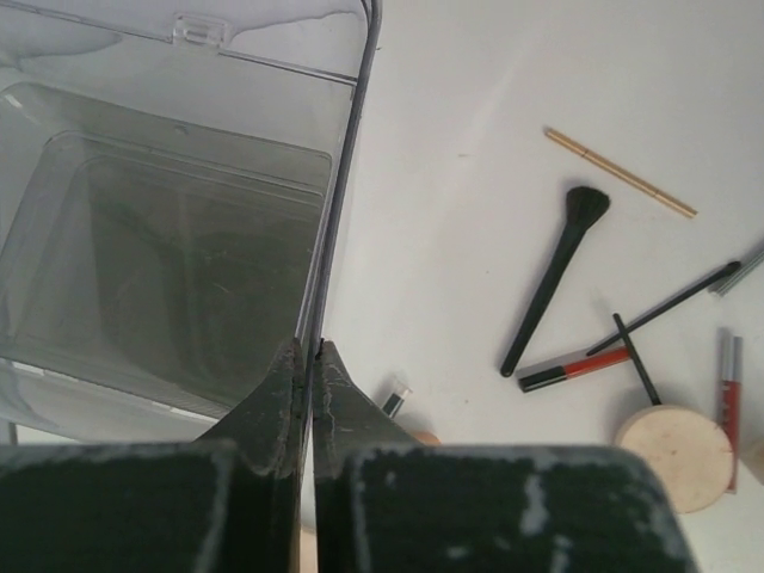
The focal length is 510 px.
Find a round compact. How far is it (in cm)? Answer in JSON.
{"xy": [669, 435], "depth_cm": 42.0}
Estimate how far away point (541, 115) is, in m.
0.490
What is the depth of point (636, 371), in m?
0.448
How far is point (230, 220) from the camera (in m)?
0.470
